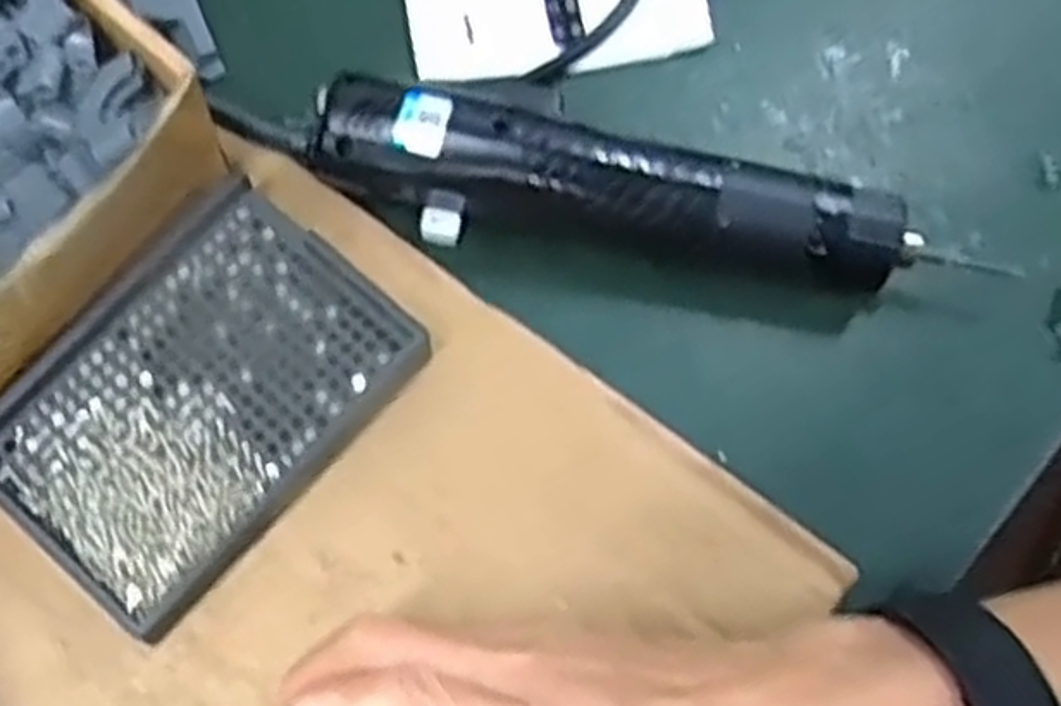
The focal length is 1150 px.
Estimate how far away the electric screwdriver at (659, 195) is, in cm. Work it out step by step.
Edges: (315, 107), (1011, 278)
True size across the view ≈ 24.7 cm
Apparent size = sqrt((1011 - 315)^2 + (278 - 107)^2) = 717 px
Distance from the camera = focal length * true size / apparent size = 1150 * 24.7 / 717 = 39.6 cm
